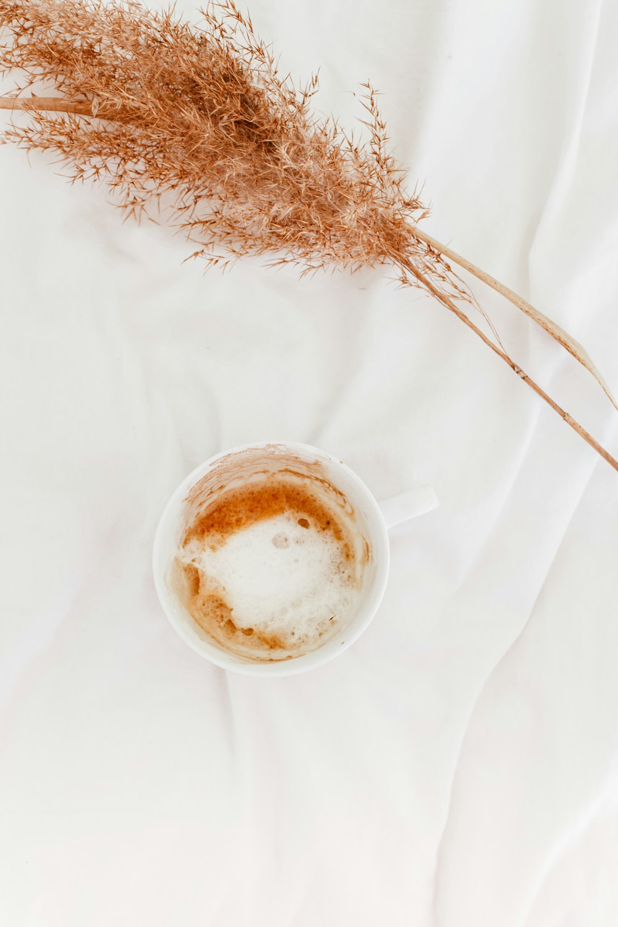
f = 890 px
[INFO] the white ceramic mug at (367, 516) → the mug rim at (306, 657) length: 6 cm
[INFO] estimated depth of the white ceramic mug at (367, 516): 35 cm
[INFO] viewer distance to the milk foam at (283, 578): 37 cm
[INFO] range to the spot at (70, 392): 37 cm
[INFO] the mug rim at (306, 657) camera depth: 34 cm
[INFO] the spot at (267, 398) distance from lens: 37 cm
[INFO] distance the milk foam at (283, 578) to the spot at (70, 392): 12 cm
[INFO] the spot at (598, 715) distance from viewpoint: 37 cm
